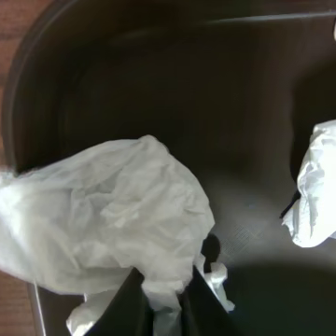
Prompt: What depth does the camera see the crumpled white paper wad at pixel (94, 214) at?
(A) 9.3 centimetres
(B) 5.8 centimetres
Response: A

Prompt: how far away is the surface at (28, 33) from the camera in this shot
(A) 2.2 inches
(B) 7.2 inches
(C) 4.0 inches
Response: C

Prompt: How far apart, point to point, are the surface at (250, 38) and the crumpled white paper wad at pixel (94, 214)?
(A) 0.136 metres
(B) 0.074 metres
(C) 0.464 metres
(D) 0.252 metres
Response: B

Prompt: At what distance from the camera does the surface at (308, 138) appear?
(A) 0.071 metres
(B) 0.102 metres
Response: B

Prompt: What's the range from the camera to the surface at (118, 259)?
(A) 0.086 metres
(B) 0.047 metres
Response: A

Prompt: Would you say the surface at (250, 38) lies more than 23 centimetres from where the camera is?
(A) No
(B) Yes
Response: A

